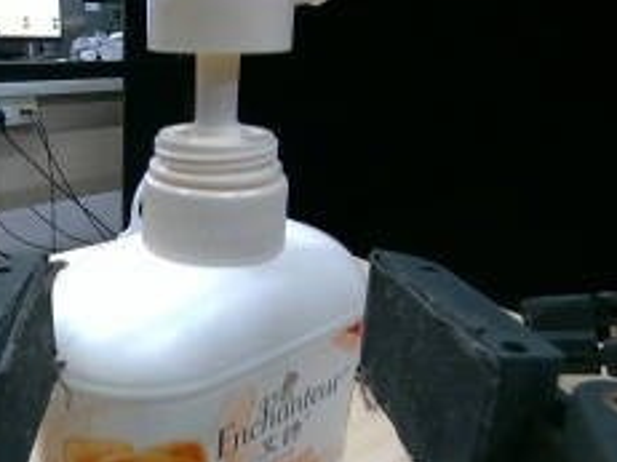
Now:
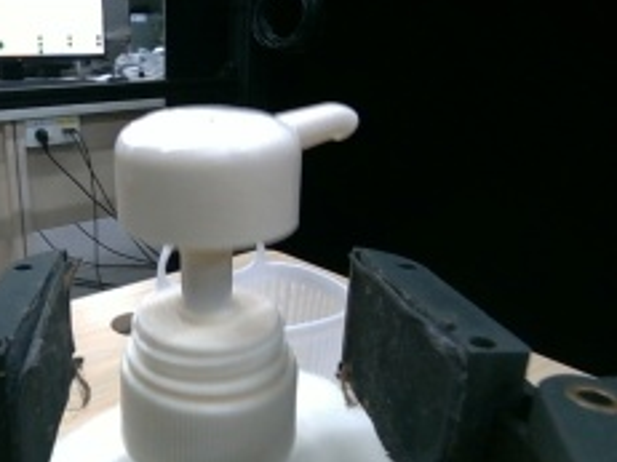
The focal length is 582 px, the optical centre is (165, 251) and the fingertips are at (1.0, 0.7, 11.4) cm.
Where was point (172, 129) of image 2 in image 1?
out of view
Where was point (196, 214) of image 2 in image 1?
[218, 26]
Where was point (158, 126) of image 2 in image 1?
out of view
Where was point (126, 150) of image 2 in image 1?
out of view
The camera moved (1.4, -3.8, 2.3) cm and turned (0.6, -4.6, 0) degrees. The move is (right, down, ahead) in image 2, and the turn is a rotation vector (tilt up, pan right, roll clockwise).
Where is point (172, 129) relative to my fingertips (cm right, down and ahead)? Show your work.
In image 1: out of view, so can't triangulate
Estimated depth ≈ 9.4 cm
Right of the camera = (x − centre x) × depth ÷ focal length = (172 − 165) × 9.4 ÷ 582 = 0.1 cm
Down from the camera = (y − centre y) × depth ÷ focal length = (129 − 251) × 9.4 ÷ 582 = -2.0 cm
From the fingertips = (right, down, depth) − fingertips = (0.1, -2.0, 9.4) − (1.0, 0.7, 11.4) = (-0.9, -2.7, -2.0) cm
Would closing now pinch that exact spot? no
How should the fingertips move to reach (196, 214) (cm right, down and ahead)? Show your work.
In image 1: (218, 26)
Lens distortion: small
Without the rotation = (218, 26) rotated by (-0.6, 4.6, 0) degrees = (265, 31)
Disparity in y = 31 − 214 = -183 px
Pixels from centre = 31 − 251 = -220 px
Depth = (focal length × move down − pixels from centre × move ahead) ÷ disparity = (582 × (-3.8) − (-220) × 2.3) ÷ (-183) = (-2211.6 − (-506)) ÷ (-183) = -1705.6 ÷ (-183) = 9.3 cm
Right of the camera = (x − centre x) × depth ÷ focal length = (196 − 165) × 9.3 ÷ 582 = 0.5 cm
Down from the camera = (y − centre y) × depth ÷ focal length = (214 − 251) × 9.3 ÷ 582 = -0.6 cm
From the fingertips = (right, down, depth) − fingertips = (0.5, -0.6, 9.3) − (1.0, 0.7, 11.4) = (-0.5, -1.3, -2.1) cm
Would closing now pinch that exact spot? no
